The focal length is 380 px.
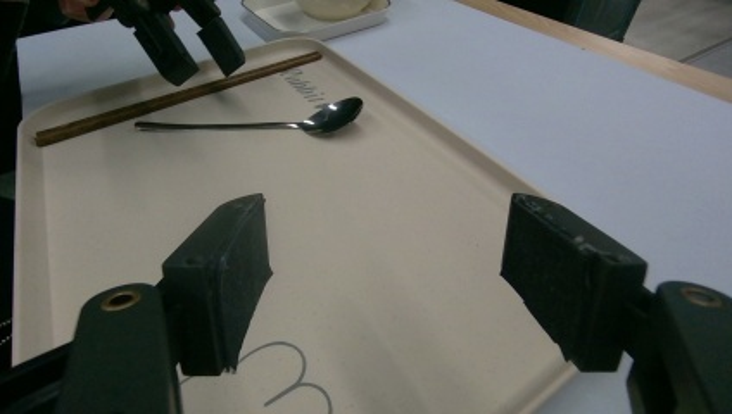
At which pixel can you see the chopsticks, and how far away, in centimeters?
(171, 97), 32.7 centimeters

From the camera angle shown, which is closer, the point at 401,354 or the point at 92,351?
the point at 92,351

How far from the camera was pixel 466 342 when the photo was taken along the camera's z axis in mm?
170

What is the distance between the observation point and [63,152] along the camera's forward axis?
284 millimetres

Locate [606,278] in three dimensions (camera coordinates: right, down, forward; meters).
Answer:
(0.045, 0.014, 0.070)

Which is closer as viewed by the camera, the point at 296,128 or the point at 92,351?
the point at 92,351

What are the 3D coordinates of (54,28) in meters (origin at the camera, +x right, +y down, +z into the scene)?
(-0.405, -0.232, 0.486)

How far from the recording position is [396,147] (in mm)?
272

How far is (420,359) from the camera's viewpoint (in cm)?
16.5

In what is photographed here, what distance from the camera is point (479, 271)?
0.643ft

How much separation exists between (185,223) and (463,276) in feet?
0.544

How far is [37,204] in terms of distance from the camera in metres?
0.241

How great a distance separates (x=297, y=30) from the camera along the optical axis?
43.8 cm

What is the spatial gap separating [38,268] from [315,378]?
0.168 meters

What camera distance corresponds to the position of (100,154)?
0.281 metres

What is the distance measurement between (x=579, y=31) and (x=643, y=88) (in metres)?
0.151

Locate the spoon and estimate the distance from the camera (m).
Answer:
(259, 123), 0.298 m

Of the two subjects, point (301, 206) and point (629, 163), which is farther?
point (629, 163)

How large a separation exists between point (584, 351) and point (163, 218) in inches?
9.13
